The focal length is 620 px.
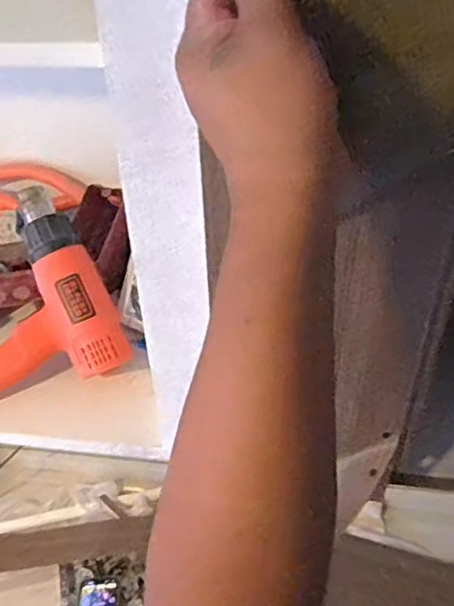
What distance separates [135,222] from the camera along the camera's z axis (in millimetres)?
448

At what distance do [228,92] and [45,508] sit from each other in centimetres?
114.5

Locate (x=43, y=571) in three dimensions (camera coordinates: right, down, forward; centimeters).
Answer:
(-34.2, 50.0, 111.0)

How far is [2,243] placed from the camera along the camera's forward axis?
2.461ft

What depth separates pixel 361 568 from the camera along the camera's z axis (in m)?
1.060

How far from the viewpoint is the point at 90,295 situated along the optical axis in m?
0.648

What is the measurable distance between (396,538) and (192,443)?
102.1 centimetres

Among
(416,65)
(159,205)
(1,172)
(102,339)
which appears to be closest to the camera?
(416,65)

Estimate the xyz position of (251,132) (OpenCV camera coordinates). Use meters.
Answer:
(0.010, -0.073, 0.271)

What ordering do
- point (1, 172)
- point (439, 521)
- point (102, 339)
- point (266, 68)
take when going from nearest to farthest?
point (266, 68), point (102, 339), point (1, 172), point (439, 521)

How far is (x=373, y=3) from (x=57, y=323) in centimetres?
46.2

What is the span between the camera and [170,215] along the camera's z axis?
1.437 feet

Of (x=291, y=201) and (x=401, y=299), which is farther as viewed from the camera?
(x=401, y=299)

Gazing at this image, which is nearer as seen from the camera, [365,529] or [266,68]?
[266,68]

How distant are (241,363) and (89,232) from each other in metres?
0.522

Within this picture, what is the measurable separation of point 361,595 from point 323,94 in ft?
3.130

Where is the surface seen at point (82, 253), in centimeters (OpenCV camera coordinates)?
(-15.6, -5.2, 66.4)

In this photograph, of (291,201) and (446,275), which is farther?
(446,275)

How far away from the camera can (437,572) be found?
106.7 cm

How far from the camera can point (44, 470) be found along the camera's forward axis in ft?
4.226

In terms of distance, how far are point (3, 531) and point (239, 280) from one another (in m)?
1.093

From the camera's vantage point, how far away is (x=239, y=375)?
27.9 centimetres

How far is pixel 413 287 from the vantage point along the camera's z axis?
43.9cm
